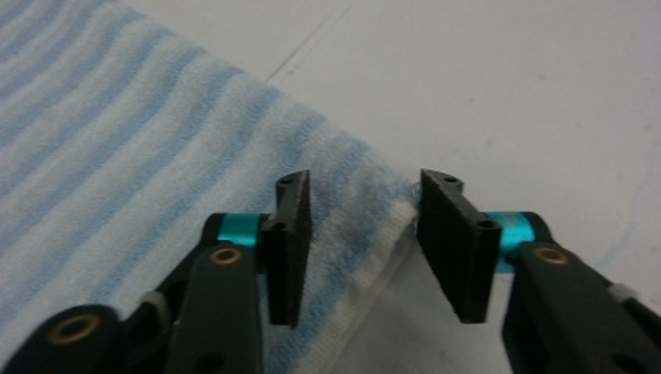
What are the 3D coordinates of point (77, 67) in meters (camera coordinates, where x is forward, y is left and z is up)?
(0.145, 0.109, 0.051)

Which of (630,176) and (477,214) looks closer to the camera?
(477,214)

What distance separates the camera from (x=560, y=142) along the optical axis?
0.119 metres

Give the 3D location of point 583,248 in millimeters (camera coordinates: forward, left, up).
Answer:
(104, -78, -19)

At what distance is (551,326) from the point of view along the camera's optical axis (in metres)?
0.053

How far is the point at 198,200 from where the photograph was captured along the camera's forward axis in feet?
0.325

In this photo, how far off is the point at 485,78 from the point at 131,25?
0.148m

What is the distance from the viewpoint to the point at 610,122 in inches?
4.76

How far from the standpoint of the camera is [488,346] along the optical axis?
9.5cm

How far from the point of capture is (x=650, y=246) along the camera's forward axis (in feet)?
0.338

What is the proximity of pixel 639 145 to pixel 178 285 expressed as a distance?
0.491ft

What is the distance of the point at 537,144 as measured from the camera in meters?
0.119

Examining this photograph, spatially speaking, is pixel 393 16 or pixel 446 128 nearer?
pixel 446 128

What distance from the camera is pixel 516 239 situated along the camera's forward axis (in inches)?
2.86

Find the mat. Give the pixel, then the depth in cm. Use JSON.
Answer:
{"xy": [175, 134], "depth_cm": 11.1}

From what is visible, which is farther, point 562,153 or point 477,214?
point 562,153

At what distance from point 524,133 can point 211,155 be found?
0.108 m
